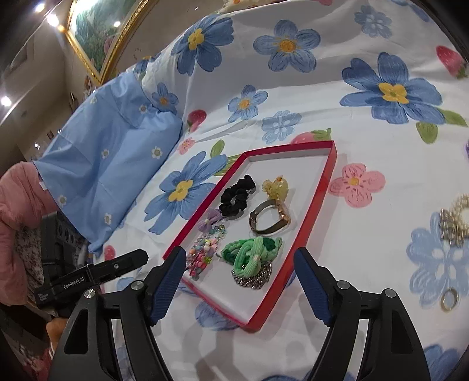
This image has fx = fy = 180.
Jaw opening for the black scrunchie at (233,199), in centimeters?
7.6 centimeters
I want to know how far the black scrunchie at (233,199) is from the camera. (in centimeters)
32.2 centimeters
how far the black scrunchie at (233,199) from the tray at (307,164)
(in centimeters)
14.3 centimeters
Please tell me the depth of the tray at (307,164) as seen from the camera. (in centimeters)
29.0 centimeters
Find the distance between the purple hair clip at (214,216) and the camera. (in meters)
0.300 meters
